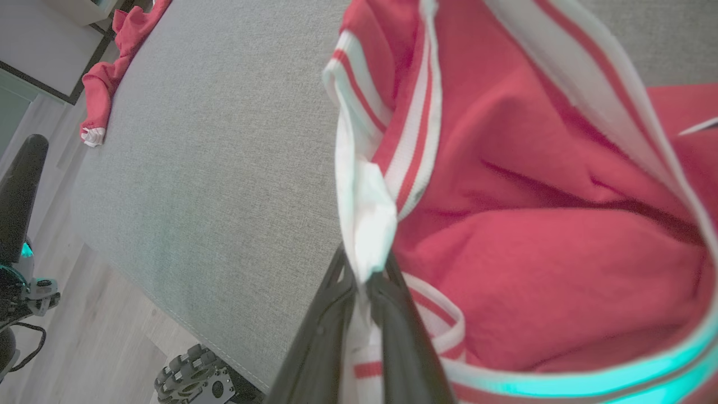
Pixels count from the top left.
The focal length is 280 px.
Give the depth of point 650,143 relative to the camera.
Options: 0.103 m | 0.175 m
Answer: 0.103 m
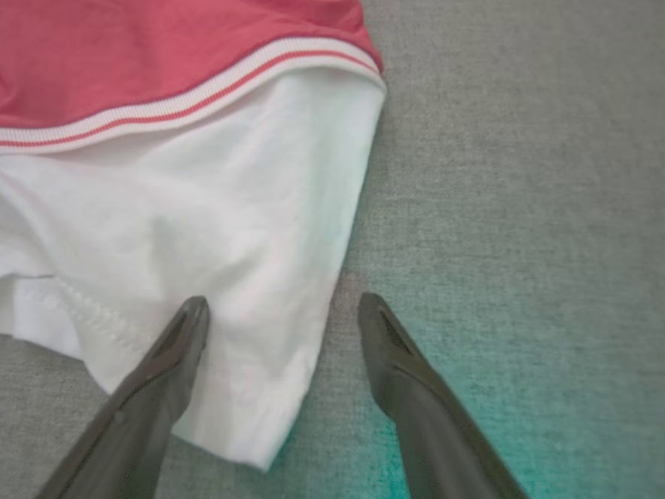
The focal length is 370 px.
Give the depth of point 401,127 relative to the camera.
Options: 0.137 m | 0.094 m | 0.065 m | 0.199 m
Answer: 0.137 m
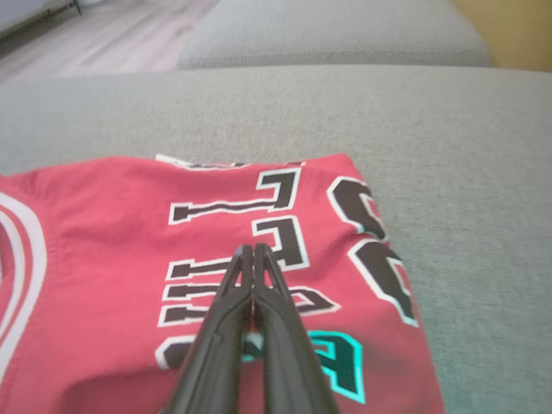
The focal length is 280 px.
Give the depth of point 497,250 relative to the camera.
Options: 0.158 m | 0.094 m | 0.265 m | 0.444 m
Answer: 0.158 m
